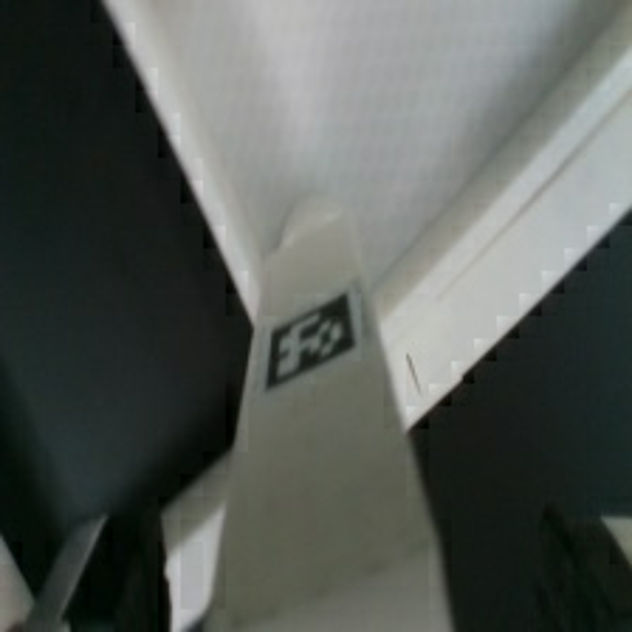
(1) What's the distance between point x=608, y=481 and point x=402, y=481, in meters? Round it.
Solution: 0.20 m.
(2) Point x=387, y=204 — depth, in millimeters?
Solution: 187 mm.
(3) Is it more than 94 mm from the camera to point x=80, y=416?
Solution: Yes.
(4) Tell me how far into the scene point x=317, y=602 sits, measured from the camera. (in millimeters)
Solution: 63 mm.
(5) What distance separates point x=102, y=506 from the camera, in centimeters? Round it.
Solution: 21 cm.
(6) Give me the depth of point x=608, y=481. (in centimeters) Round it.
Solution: 22 cm.
